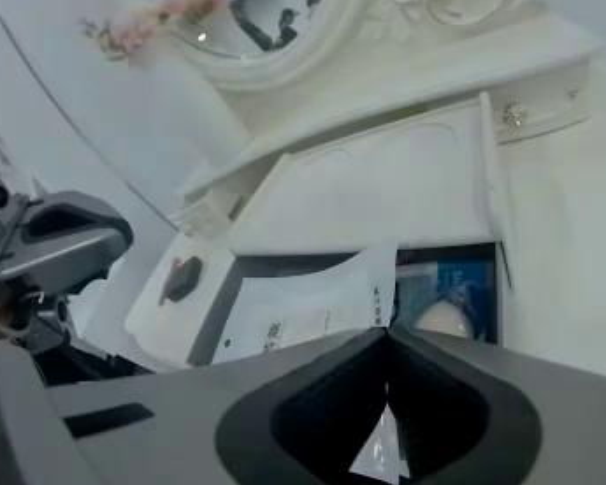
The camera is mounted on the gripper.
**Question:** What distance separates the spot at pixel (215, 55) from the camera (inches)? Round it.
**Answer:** 16 inches from the camera.

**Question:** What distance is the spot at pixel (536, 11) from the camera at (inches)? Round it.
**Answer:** 6 inches.

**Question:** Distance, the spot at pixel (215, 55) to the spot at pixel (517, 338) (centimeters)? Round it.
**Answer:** Best guess: 57 centimeters.

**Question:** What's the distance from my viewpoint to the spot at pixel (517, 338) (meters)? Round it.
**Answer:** Approximately 0.13 meters.

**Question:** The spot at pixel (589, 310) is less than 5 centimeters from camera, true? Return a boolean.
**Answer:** false

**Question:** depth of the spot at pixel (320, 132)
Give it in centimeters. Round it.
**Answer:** The spot at pixel (320, 132) sits about 32 centimeters away.

